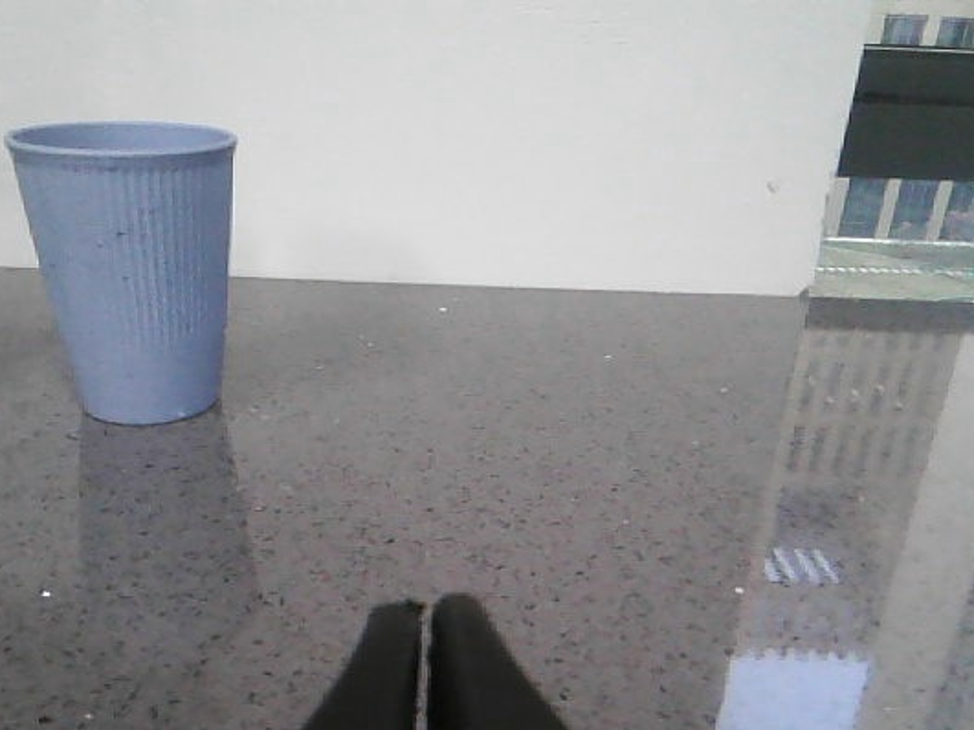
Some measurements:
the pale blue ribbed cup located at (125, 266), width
0.068 m

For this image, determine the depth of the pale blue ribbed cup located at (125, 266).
0.326 m

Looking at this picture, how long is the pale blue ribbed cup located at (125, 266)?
0.126 m

